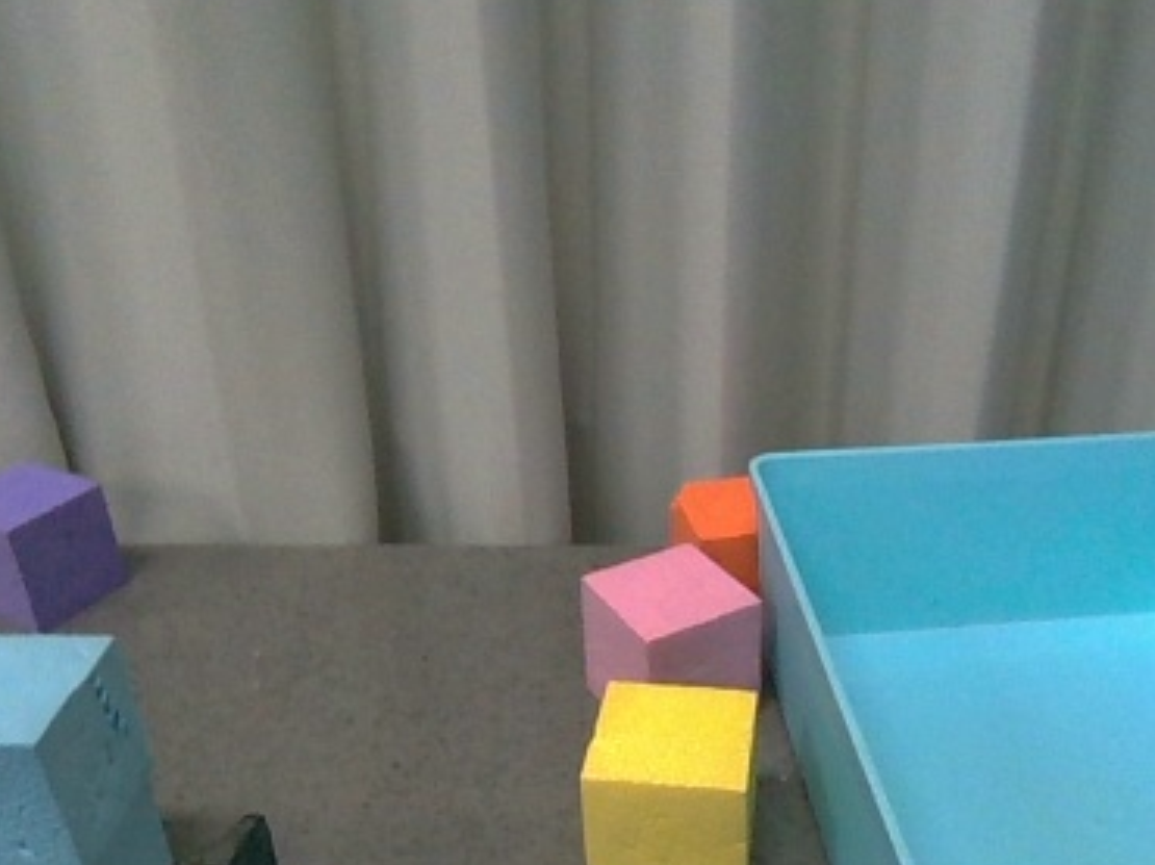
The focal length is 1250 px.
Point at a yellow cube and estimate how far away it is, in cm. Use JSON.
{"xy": [669, 766], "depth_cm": 43.8}
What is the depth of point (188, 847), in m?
0.498
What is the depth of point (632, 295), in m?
0.688
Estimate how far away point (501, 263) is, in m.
0.638
